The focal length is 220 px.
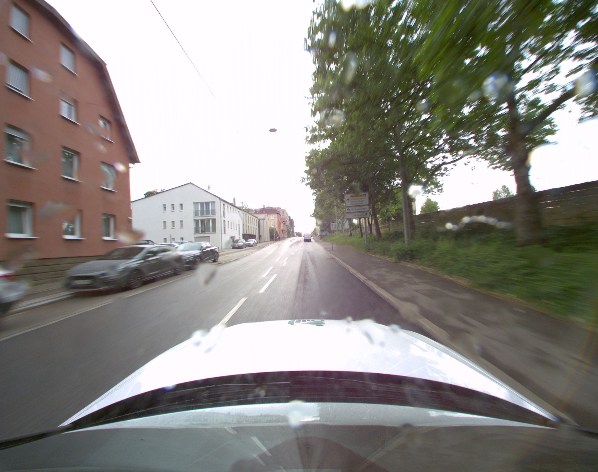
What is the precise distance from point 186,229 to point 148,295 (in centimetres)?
3322

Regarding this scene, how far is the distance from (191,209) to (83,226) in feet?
83.6

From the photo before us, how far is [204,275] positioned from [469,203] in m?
15.1

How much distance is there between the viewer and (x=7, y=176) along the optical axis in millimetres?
8772

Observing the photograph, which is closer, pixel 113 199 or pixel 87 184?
pixel 87 184

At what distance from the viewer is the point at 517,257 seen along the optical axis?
5.17 metres

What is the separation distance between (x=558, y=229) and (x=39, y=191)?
2111 cm

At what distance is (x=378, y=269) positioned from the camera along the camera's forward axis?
346 inches

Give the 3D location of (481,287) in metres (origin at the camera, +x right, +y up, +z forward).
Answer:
(4.23, -1.25, 5.31)

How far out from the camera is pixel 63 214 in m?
10.7

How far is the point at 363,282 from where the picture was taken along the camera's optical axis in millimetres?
7278

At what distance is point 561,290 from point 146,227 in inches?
1724

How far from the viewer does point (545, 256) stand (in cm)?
512

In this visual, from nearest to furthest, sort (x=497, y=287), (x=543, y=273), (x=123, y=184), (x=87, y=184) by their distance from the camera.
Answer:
(x=543, y=273) < (x=497, y=287) < (x=87, y=184) < (x=123, y=184)

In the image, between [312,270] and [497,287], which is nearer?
[497,287]

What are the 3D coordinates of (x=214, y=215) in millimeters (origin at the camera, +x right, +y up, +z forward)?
(-14201, 3010, 35924)

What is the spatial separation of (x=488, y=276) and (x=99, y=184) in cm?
1799

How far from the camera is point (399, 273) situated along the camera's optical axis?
7778 mm

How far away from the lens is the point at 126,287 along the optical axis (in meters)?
7.20

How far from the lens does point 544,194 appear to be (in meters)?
9.29

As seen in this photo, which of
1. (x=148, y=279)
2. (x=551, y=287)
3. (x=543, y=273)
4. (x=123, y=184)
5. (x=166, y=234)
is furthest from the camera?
(x=166, y=234)

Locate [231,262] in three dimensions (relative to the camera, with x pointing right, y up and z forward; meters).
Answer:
(-4.54, -1.73, 14.16)

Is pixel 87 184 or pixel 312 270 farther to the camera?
pixel 87 184
